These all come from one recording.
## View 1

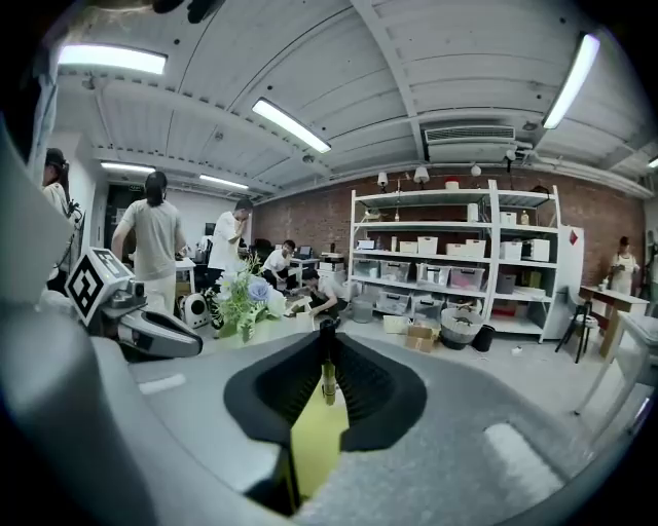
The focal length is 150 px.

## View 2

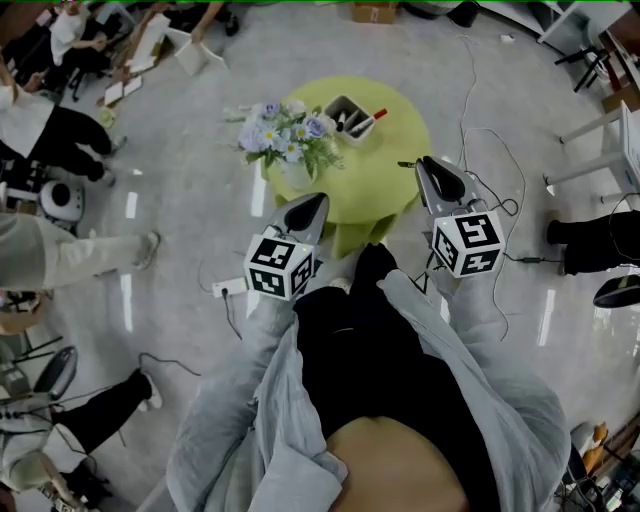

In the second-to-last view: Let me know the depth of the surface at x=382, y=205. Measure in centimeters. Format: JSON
{"result_cm": 250}
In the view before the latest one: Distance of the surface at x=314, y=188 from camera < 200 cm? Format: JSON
{"result": false}
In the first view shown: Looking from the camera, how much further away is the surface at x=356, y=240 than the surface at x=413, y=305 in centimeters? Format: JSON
{"result_cm": 113}
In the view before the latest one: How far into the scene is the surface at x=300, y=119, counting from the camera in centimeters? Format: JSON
{"result_cm": 173}
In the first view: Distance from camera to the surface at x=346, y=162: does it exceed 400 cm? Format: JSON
{"result": false}
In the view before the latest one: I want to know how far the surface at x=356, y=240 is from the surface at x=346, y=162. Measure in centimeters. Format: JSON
{"result_cm": 164}
